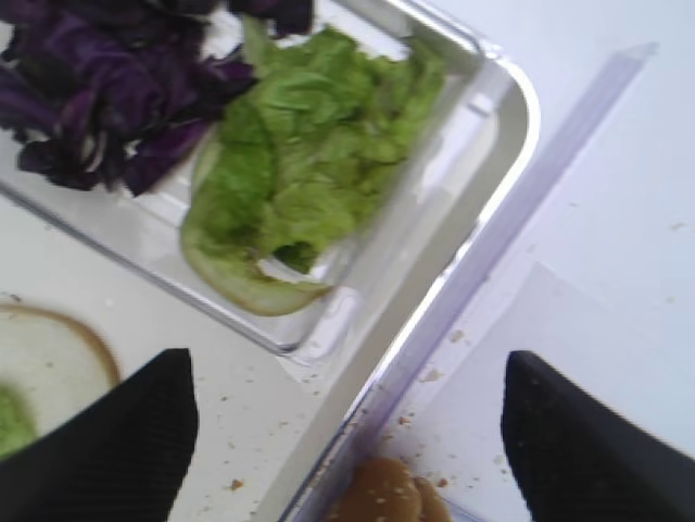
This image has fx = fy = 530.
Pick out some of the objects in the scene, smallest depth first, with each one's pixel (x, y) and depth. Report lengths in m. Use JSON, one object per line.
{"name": "brown food piece", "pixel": [381, 489], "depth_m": 0.215}
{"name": "purple cabbage", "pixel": [109, 92], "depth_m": 0.219}
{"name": "green lettuce", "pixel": [301, 161], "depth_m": 0.223}
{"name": "clear plastic tray", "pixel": [141, 234], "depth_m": 0.253}
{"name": "green lettuce", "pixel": [17, 431], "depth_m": 0.254}
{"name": "bread slice", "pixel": [58, 367], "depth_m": 0.255}
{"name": "clear plastic tray", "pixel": [406, 411], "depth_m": 0.265}

